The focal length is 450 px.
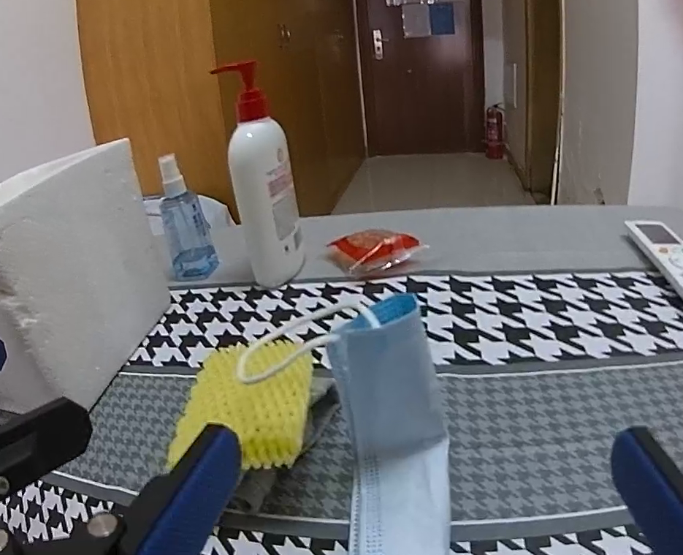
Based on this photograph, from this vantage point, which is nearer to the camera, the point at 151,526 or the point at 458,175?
the point at 151,526

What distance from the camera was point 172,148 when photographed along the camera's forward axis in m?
1.479

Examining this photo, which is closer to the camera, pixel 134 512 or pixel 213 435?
pixel 134 512

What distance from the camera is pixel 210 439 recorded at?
0.335ft

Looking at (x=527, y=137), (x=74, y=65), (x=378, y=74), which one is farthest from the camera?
(x=378, y=74)

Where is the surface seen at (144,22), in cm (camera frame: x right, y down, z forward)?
(-72.1, -86.9, 126.1)

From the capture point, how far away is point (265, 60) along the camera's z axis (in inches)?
66.80

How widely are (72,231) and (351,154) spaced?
3.145 m

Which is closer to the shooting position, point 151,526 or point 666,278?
point 151,526

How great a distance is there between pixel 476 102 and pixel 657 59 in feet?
8.918

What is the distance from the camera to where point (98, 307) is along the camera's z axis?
30.8 centimetres

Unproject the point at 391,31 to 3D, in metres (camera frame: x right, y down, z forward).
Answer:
(0.332, -2.055, 3.337)

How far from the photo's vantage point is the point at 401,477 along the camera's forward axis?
197 mm

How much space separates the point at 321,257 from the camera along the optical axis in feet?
1.466

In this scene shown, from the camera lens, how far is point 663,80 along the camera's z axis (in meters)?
0.936

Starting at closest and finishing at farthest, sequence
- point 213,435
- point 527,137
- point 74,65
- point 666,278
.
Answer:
point 213,435, point 666,278, point 74,65, point 527,137

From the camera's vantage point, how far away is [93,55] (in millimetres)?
1345

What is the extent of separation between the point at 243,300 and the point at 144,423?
0.153m

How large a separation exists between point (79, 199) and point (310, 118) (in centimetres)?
217.3

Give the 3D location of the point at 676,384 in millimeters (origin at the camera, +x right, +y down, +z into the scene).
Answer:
(206, 66, 216)

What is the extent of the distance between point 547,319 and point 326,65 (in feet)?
8.746

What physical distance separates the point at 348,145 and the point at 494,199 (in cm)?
117.3

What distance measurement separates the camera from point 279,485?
21.6 cm
